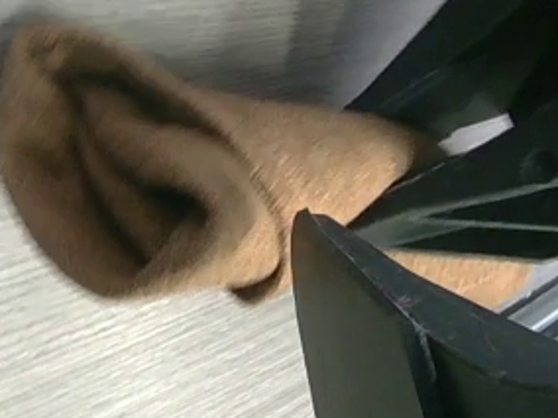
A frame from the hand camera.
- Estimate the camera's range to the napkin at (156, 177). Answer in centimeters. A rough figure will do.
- 16 centimeters
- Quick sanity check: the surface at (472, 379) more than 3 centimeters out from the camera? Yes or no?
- Yes
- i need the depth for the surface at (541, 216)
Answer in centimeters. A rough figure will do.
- 23 centimeters
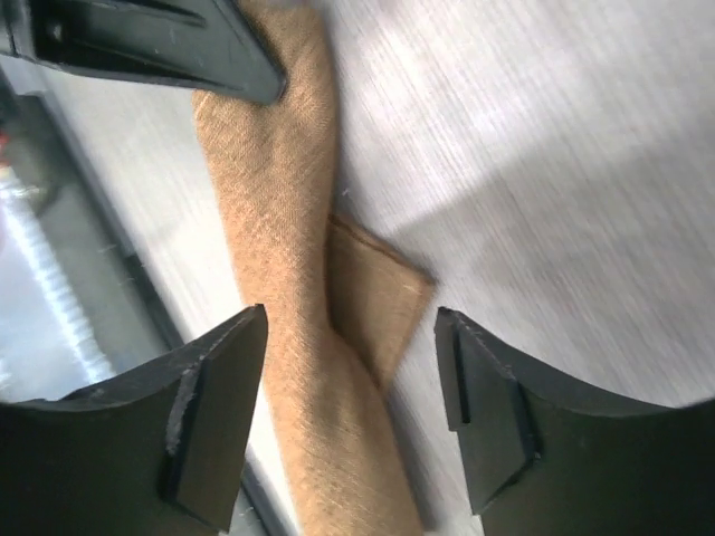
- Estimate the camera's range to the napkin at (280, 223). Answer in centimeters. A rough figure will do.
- 17 centimeters
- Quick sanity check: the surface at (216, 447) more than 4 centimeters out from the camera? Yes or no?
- Yes
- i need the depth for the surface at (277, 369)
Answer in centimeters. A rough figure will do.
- 18 centimeters
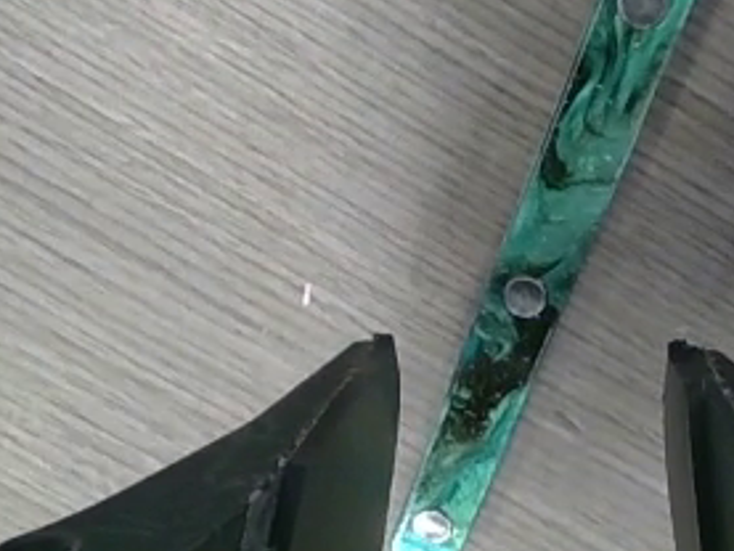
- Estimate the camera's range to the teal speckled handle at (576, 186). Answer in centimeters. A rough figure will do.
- 14 centimeters
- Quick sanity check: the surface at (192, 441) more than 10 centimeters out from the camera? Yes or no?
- Yes
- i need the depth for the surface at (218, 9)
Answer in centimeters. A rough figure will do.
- 16 centimeters
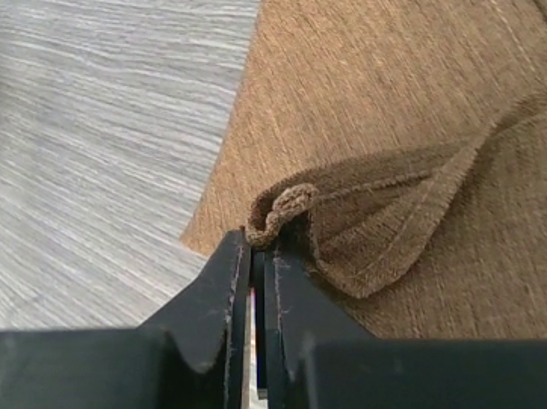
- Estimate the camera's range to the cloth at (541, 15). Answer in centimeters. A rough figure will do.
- 16 centimeters
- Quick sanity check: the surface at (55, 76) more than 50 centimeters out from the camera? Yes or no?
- No
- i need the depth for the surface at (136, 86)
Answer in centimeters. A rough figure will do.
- 28 centimeters
